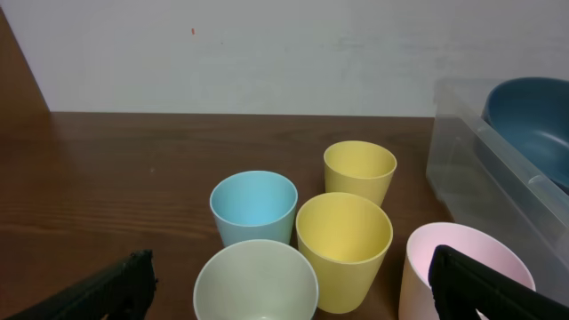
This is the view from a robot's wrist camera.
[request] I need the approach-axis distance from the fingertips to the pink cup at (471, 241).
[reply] 10.1 centimeters
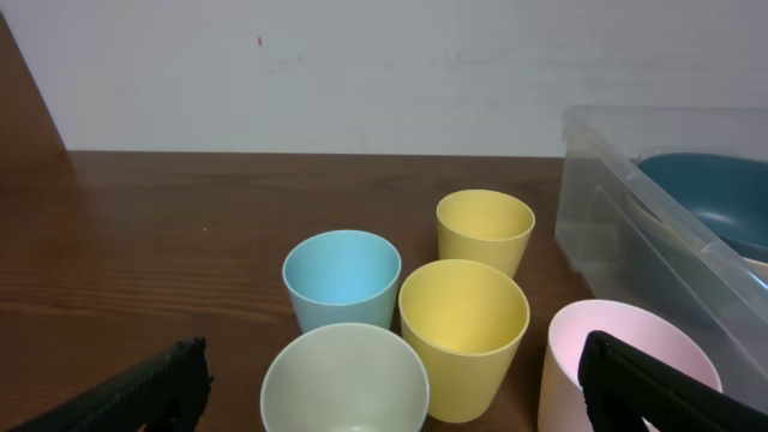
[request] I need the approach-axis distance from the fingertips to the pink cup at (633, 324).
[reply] 10.2 centimeters
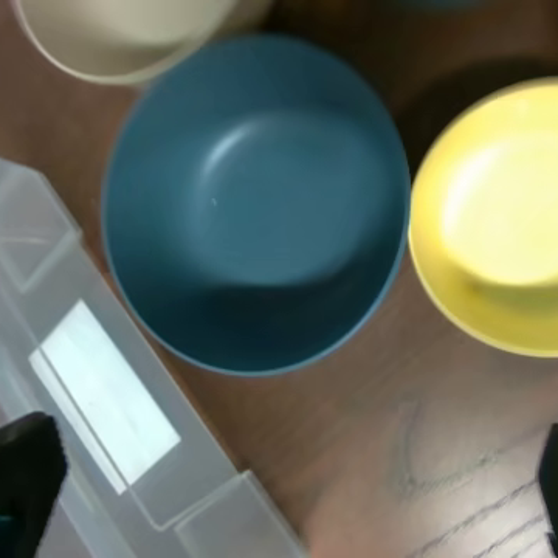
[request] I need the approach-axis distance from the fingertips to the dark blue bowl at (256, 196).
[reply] 22.9 centimeters
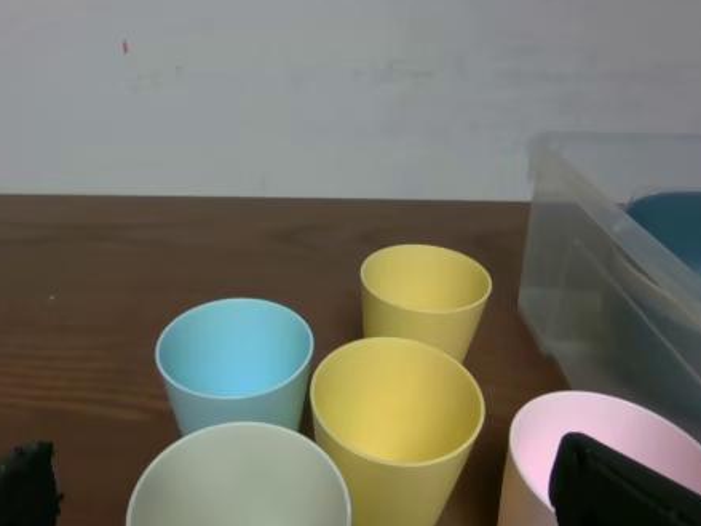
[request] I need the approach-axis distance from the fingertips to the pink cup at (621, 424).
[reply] 10.2 centimeters
